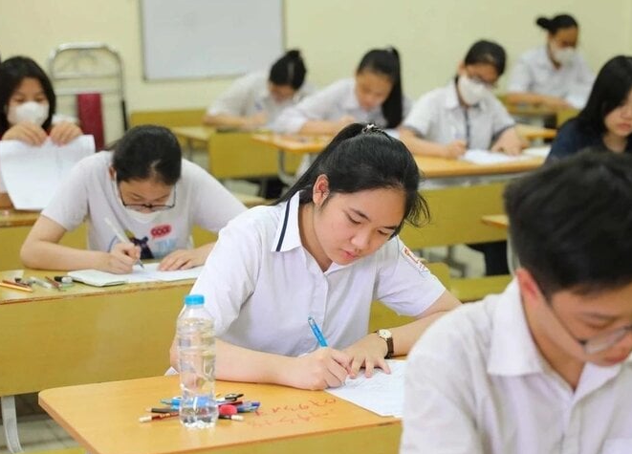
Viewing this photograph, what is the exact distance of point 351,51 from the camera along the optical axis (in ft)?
27.3

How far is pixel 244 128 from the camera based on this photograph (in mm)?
7065

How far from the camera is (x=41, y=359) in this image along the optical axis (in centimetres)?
277

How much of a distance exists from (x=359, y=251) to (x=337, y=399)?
0.31m

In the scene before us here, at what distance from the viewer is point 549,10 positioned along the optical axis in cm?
889

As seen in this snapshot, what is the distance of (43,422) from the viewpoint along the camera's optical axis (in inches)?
150

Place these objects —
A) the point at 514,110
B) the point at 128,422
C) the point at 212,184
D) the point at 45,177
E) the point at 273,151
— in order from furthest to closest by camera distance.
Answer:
the point at 514,110 → the point at 273,151 → the point at 45,177 → the point at 212,184 → the point at 128,422

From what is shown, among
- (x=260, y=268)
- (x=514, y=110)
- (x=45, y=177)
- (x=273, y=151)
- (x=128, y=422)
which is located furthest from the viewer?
(x=514, y=110)

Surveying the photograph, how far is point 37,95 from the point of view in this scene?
4.24 metres

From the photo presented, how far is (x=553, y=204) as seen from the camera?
119cm

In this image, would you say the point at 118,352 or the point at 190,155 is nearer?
the point at 118,352

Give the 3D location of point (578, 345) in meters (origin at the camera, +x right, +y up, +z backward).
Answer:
(0.30, -0.13, -1.27)

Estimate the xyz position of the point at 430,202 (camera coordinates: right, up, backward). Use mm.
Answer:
(448, 97, -4372)

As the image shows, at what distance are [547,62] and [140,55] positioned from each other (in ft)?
10.4

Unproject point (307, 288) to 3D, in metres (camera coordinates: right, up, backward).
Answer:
(-0.02, -0.13, -2.36)

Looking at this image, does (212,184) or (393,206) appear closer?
(393,206)

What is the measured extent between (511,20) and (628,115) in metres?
4.91

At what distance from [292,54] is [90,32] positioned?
144 cm

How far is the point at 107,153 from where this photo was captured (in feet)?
11.2

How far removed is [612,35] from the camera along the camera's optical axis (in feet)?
30.1

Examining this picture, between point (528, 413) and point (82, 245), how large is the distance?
264 cm

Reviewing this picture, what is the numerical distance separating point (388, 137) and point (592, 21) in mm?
7277

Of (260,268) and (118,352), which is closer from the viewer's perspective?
(260,268)
